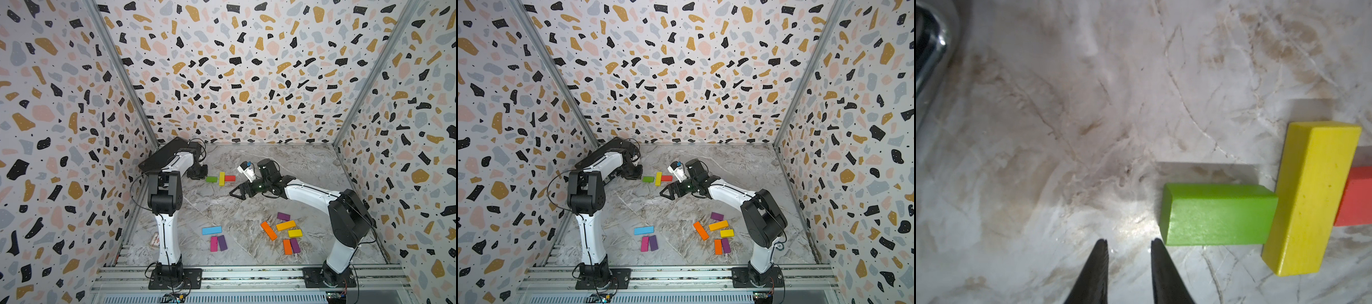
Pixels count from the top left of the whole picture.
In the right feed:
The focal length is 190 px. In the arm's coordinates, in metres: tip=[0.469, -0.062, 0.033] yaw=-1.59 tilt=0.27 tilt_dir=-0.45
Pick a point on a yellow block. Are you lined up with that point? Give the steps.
Yellow block: pixel (1310, 176)
Where the gripper would land: (1126, 222)
Error right in the picture ≈ 0.097 m
Error up in the picture ≈ 0.030 m
Picture right, in the arm's axes = (cos(yaw), sin(yaw)) = (cos(-1.59), sin(-1.59)) = (-0.019, -1.000)
Picture up, in the arm's axes = (-sin(yaw), cos(yaw)) = (1.000, -0.019)
Move = error right × picture right + error up × picture up = 0.097 × (-0.019, -1.000) + 0.030 × (1.000, -0.019) = (0.028, -0.098) m
Goal = tip + move = (0.469, -0.062) + (0.028, -0.098) = (0.497, -0.160) m
Length of the move = √(0.028² + (-0.098)²) = 0.102 m
Lined up (within 0.02 m)? 0.102 ≥ 0.02, so no
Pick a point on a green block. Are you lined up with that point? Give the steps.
Green block: pixel (1219, 214)
Where the gripper would land: (1126, 222)
Error right in the picture ≈ 0.048 m
Error up in the picture ≈ 0.012 m
Picture right, in the arm's axes = (cos(yaw), sin(yaw)) = (cos(-1.59), sin(-1.59)) = (-0.019, -1.000)
Picture up, in the arm's axes = (-sin(yaw), cos(yaw)) = (1.000, -0.019)
Move = error right × picture right + error up × picture up = 0.048 × (-0.019, -1.000) + 0.012 × (1.000, -0.019) = (0.011, -0.048) m
Goal = tip + move = (0.469, -0.062) + (0.011, -0.048) = (0.480, -0.110) m
Length of the move = √(0.011² + (-0.048)²) = 0.049 m
Lined up (within 0.02 m)? 0.049 ≥ 0.02, so no
